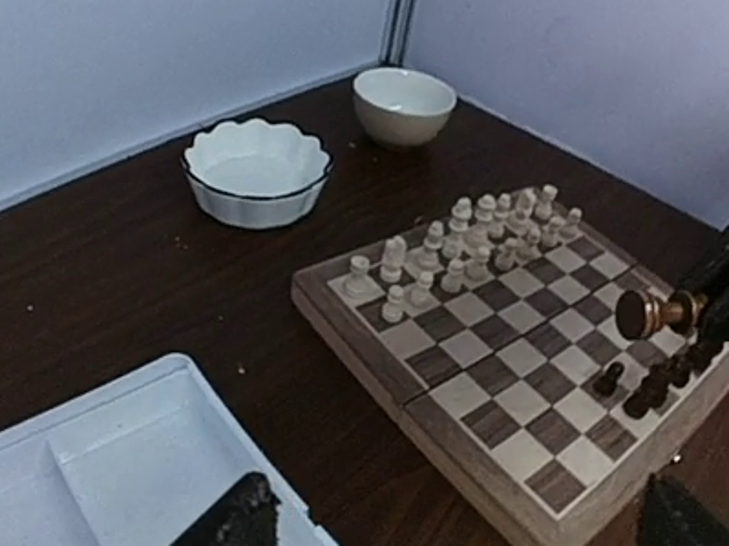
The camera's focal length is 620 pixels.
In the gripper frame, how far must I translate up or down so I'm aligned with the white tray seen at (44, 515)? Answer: down by 0.193 metres
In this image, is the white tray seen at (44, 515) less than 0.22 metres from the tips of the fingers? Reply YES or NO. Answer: NO
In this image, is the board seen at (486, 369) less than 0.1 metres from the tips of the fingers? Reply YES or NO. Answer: NO
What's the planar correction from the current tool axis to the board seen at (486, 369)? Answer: right by 0.019 metres, down by 0.200 metres
